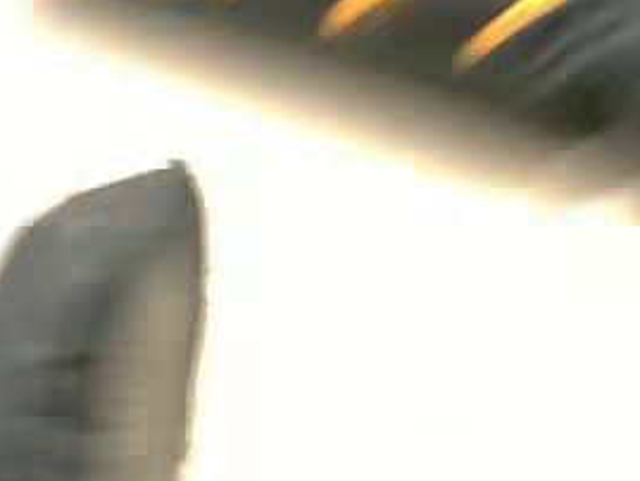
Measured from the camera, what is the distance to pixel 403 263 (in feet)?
0.701

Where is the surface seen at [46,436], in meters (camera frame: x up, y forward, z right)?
(-0.013, 0.063, -0.018)

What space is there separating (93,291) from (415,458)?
0.387 feet

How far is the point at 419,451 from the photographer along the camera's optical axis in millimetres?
177

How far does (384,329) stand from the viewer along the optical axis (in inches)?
7.94

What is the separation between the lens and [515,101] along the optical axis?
0.737 ft

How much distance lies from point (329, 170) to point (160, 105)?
0.213 ft

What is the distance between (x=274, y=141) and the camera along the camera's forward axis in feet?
0.831

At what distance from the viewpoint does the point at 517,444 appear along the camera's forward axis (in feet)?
0.566

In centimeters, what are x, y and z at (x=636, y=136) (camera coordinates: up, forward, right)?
(2.4, 20.9, 7.3)

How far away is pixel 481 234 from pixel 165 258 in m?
0.142

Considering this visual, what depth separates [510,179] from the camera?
0.730ft

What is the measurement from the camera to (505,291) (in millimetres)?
201

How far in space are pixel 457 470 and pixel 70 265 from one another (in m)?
0.117

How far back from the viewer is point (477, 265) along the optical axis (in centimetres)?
20.8

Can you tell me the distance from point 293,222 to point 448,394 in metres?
0.065

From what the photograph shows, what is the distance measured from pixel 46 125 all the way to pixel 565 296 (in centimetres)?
16.6

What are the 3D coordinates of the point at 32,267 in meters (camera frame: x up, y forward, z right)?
(-0.002, 0.072, -0.021)
